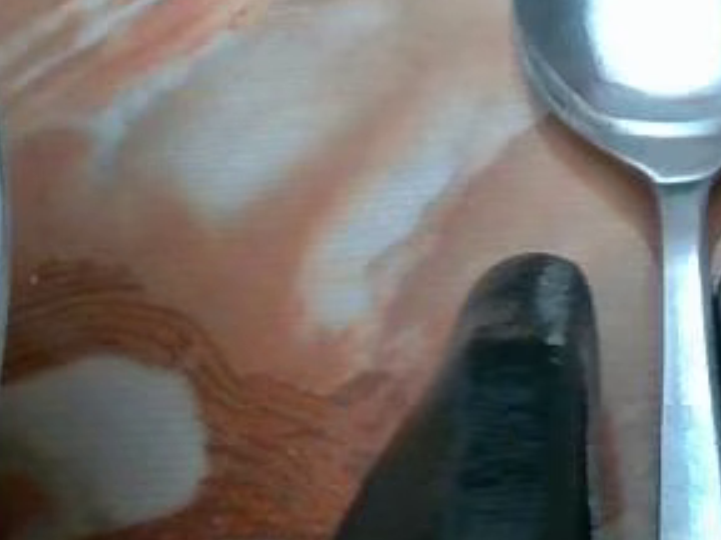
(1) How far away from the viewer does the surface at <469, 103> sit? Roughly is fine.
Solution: It's about 13 centimetres away.
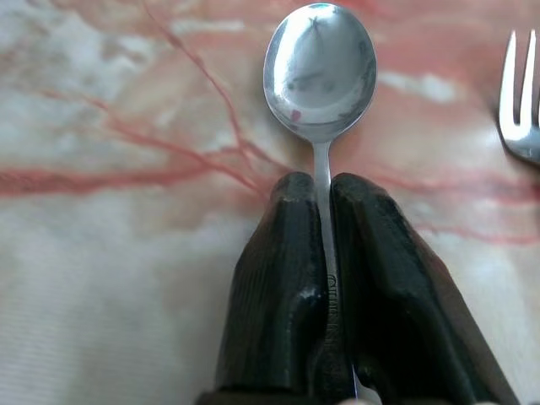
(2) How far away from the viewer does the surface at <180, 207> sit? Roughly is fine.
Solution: It's about 11 centimetres away.
